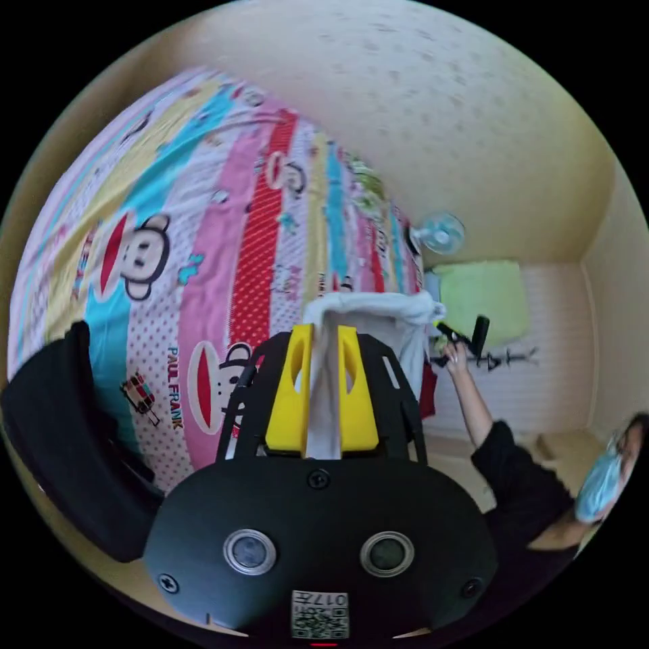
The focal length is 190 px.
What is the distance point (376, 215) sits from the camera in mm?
1023

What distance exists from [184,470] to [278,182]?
3.044 feet

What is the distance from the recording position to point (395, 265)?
1170mm

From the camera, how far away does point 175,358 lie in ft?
1.111

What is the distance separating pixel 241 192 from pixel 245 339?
0.456 metres

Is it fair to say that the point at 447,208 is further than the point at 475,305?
No

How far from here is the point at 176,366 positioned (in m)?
0.339

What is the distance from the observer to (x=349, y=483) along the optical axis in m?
0.046

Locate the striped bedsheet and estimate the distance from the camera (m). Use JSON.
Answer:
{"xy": [203, 223], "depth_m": 0.386}

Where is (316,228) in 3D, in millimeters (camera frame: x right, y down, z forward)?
(-43, -409, 684)

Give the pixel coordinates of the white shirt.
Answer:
[378, 311]

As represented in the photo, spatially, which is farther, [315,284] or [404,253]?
[404,253]

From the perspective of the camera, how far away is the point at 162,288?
322 millimetres

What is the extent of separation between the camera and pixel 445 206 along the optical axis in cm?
121.9

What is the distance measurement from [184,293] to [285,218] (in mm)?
415

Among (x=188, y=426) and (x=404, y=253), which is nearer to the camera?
(x=188, y=426)

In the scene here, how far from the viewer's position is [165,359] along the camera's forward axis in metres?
0.322

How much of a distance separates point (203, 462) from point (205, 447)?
42 millimetres

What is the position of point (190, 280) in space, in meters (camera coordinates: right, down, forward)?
(-0.321, -0.123, 0.371)
